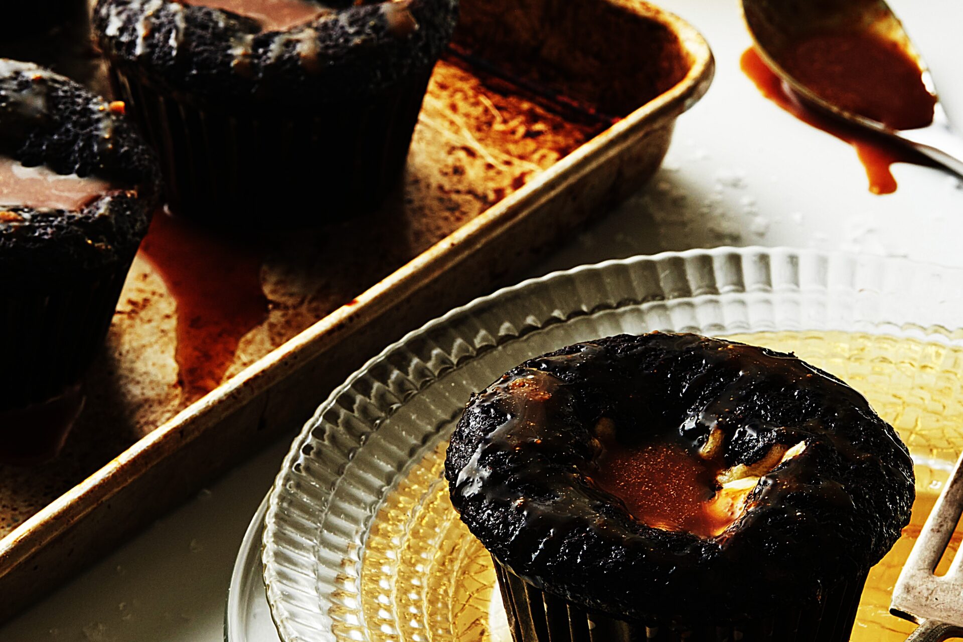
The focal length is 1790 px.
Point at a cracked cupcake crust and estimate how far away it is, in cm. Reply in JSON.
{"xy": [722, 418], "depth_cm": 29.7}
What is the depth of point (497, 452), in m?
0.290
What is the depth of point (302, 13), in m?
0.409
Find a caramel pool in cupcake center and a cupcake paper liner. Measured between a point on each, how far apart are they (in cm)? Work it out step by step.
Caramel pool in cupcake center: pixel (681, 483), depth ~ 29.0 cm
Cupcake paper liner: pixel (277, 153), depth ~ 40.6 cm
Offset in the image plane ~ 10.2 cm
Depth offset = 40.6 - 29.0 = 11.6 cm
Straight-line distance = sqrt(offset in the image plane**2 + depth offset**2) = sqrt(10.2**2 + 11.6**2) = 15.4 cm
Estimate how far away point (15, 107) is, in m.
0.368
